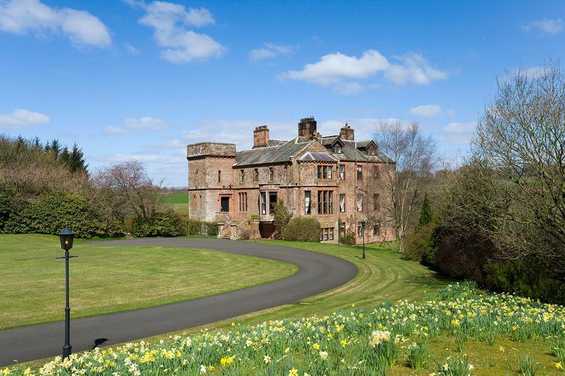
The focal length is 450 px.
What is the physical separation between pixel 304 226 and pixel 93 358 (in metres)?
36.8

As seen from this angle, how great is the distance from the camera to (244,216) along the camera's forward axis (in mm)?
51406

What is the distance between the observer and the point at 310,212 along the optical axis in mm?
45812

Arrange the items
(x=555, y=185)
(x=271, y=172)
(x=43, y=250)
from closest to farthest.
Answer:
(x=555, y=185), (x=43, y=250), (x=271, y=172)

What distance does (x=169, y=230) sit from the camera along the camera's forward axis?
5050 cm

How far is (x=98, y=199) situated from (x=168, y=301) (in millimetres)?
33670

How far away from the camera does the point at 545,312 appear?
10.3 meters

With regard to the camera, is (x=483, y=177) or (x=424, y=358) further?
(x=483, y=177)

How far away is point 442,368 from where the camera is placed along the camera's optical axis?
5.95 m

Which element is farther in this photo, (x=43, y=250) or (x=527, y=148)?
(x=43, y=250)

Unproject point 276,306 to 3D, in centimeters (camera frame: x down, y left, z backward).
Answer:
(480, 22, -1798)

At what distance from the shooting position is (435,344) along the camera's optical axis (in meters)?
7.89

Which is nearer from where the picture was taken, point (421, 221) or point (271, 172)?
point (421, 221)

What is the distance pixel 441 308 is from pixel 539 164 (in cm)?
928

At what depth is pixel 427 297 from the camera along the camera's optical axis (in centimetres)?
1527

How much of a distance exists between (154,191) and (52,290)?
32808 mm

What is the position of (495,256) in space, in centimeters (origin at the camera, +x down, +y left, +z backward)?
(329, -1019, -2130)

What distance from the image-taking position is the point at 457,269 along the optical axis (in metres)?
24.5

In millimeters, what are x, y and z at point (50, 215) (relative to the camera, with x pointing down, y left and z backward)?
(2842, 23910, -45875)

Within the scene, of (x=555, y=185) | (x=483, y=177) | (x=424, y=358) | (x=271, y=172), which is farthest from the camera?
(x=271, y=172)

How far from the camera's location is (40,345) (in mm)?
13039

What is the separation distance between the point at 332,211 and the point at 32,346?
36.9 metres

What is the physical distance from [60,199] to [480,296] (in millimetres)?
43165
